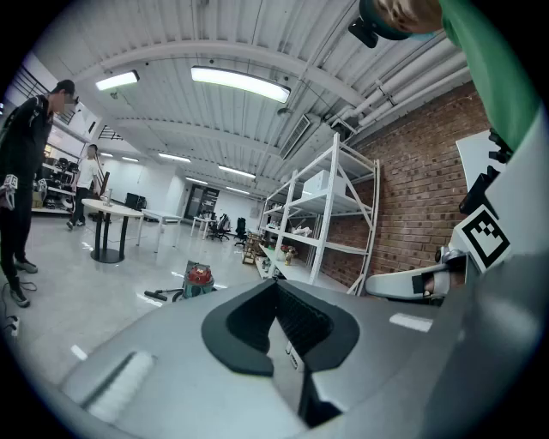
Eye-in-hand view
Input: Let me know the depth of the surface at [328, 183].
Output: about 1.19 m
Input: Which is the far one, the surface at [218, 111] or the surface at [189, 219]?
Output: the surface at [189, 219]
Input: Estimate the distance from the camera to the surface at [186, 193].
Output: about 5.37 m
